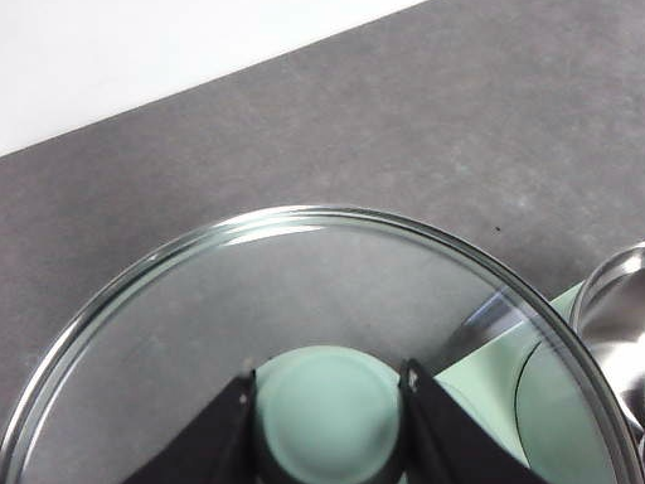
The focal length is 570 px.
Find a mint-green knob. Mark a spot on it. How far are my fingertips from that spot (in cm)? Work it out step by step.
Where the fingertips would meet: at (334, 383), depth ≈ 12.3 cm
Mint-green knob: at (326, 400), depth ≈ 10.6 cm
Forward = object depth - fingertip depth = 10.6 - 12.3 = -1.7 cm
Right of the fingertips ≈ -0.1 cm
Down from the fingertips ≈ -0.1 cm
Straight-line distance = √(forward² + right² + down²) = √((-1.7)² + (-0.1)² + (-0.1)²) = 1.7 cm
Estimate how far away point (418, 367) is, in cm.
11.5
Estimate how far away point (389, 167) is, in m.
0.52
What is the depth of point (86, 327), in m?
0.15
